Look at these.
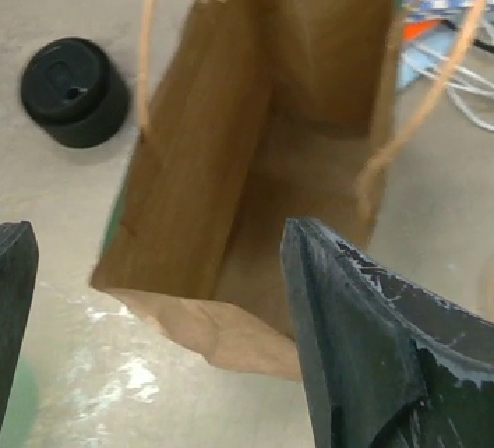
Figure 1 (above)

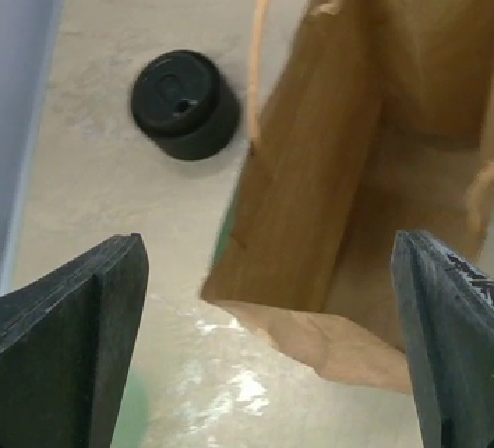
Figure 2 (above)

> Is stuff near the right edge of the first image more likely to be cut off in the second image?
yes
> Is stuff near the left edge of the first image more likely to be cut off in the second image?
no
